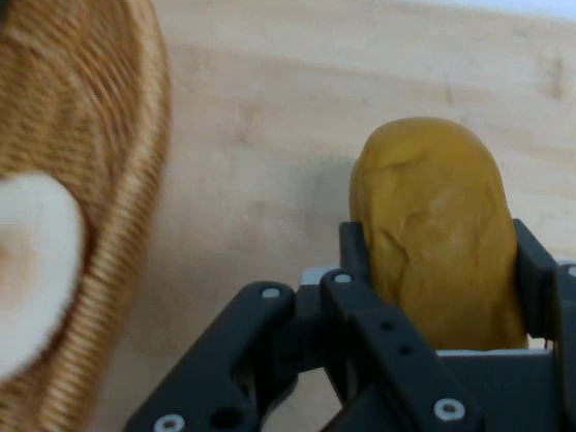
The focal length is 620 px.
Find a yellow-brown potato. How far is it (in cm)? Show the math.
Location: (429, 175)
Opposite edges: (366, 244), (513, 227)
Apparent size = sqrt((513 - 366)**2 + (244 - 227)**2) = 148 px
Real size ~ 4.0 cm
Depth = focal length * real size / apparent size = 620 * 4.0 / 148 = 16.8 cm
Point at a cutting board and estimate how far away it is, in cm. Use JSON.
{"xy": [310, 92], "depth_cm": 29.1}
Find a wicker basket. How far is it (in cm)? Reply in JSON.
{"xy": [103, 142], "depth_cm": 27.6}
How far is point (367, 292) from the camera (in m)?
0.14
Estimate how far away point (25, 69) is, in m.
0.29
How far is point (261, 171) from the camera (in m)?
0.28
